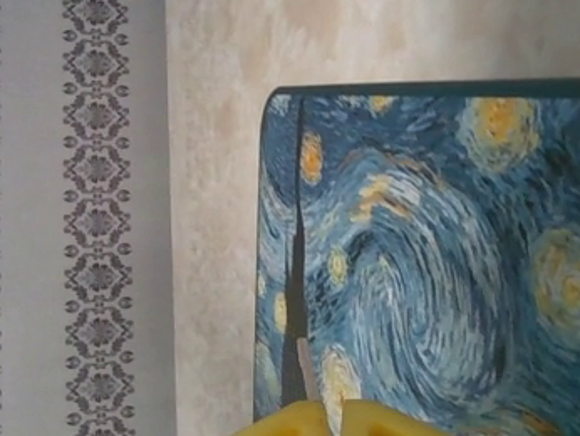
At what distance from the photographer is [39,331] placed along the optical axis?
0.717 metres

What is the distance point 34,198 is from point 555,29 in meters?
0.644

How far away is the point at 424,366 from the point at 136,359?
67.8cm

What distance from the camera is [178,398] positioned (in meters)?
0.686

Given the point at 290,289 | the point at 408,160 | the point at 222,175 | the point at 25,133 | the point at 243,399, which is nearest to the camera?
the point at 408,160

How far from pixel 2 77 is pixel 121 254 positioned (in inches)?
8.91

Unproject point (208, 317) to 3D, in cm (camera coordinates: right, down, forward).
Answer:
(-6.7, 8.3, 56.3)

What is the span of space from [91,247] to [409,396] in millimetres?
666

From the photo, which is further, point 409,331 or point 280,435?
point 409,331

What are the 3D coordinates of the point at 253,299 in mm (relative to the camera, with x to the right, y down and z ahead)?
(-24, 54, 448)

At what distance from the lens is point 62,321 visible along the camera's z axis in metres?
0.725

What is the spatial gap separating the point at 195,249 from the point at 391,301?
49.4 centimetres

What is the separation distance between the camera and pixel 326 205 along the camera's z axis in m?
0.146

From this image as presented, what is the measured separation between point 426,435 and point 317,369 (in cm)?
7.5

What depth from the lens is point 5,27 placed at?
0.717m

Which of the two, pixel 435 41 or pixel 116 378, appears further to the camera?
pixel 116 378

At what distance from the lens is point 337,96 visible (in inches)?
5.48

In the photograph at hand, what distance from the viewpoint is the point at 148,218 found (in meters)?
0.762

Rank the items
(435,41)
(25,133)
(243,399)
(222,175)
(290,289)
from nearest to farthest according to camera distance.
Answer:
(290,289) → (435,41) → (243,399) → (222,175) → (25,133)

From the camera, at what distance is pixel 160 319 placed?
0.761m

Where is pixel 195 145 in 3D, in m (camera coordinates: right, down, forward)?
(-0.084, -0.066, 0.598)

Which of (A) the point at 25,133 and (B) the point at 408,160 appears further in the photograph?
(A) the point at 25,133

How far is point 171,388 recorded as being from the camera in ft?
2.498
